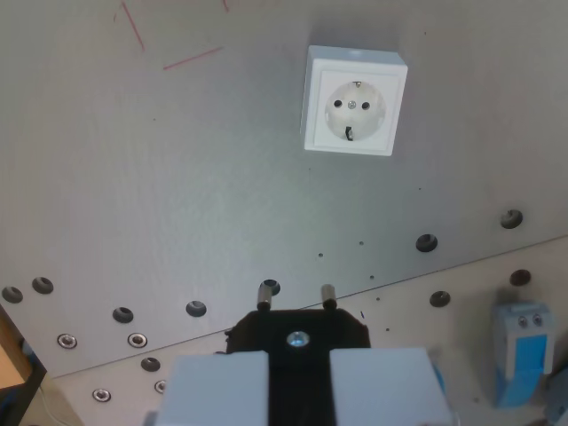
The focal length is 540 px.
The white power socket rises 5.4 cm from the table.
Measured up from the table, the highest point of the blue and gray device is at 4.0 cm.
